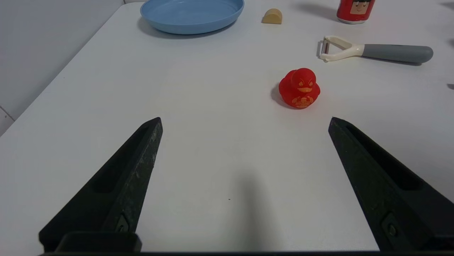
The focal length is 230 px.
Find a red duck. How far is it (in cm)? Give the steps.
Pixel: (298, 86)
Opposite edges: (290, 71), (309, 105)
Apparent size = √((309 − 290)² + (105 − 71)²) = 39 px
True size ≈ 4.2 cm
Depth = focal length × true size ÷ apparent size = 230 × 4.2 ÷ 39 = 24.8 cm
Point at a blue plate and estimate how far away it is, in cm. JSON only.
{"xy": [185, 17], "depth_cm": 45.9}
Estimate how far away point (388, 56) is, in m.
0.319
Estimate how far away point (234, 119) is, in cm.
25.0
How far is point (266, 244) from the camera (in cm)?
16.0
